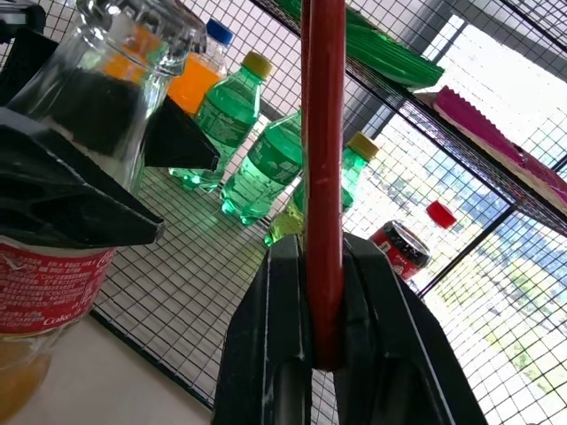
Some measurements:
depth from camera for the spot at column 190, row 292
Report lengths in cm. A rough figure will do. about 26 centimeters
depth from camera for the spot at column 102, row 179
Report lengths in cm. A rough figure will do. about 9 centimeters
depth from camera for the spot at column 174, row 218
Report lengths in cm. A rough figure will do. about 33 centimeters
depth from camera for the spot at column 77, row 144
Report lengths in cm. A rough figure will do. about 11 centimeters
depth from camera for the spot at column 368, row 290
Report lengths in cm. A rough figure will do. about 7 centimeters
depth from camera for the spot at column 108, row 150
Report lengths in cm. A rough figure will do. about 12 centimeters
